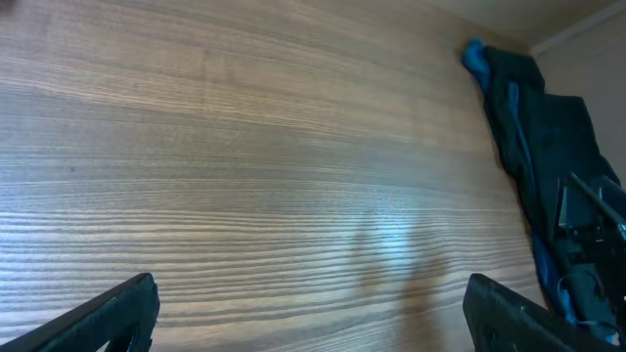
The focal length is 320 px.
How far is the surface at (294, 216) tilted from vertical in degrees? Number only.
90
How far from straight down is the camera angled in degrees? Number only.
34
